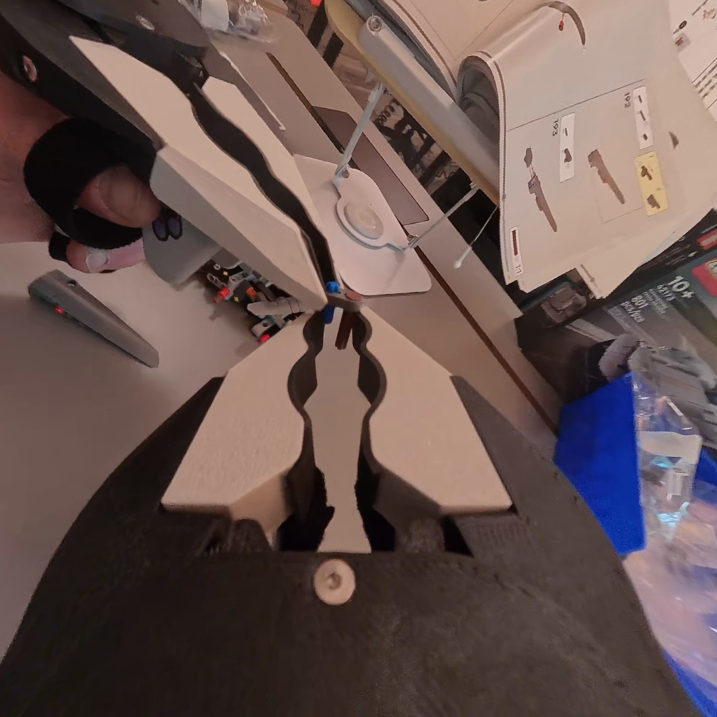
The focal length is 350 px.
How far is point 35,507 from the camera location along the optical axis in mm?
173

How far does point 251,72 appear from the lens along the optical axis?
48.9cm

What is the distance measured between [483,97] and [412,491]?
0.351 m

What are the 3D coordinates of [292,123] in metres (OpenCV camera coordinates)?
(-0.098, -0.347, 0.487)

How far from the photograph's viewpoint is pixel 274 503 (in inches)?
2.72

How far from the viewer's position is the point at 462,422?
0.083m

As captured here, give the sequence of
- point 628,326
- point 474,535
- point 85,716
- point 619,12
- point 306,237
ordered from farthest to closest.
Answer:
point 628,326, point 619,12, point 306,237, point 474,535, point 85,716

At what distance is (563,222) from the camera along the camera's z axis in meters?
0.341

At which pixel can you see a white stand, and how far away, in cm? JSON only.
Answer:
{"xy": [372, 242], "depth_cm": 45.2}

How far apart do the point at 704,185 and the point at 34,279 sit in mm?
598

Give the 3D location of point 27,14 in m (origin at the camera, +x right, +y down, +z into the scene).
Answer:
(-0.088, -0.091, 0.082)

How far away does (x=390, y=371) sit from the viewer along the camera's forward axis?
9.7cm

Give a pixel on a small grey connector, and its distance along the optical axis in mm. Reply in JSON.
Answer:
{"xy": [350, 298], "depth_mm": 124}

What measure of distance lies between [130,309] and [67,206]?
156 mm

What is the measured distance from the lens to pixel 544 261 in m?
0.349

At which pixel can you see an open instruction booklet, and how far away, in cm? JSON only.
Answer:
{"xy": [595, 86], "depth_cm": 30.5}

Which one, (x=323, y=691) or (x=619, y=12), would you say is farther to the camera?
(x=619, y=12)

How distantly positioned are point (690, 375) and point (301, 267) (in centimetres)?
56.1

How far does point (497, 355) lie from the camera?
51.9 cm

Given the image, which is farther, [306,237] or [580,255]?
[580,255]

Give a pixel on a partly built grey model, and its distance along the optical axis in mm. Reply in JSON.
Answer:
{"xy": [256, 304], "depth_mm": 264}

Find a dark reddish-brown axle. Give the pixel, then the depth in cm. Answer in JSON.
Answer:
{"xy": [345, 331], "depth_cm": 13.9}
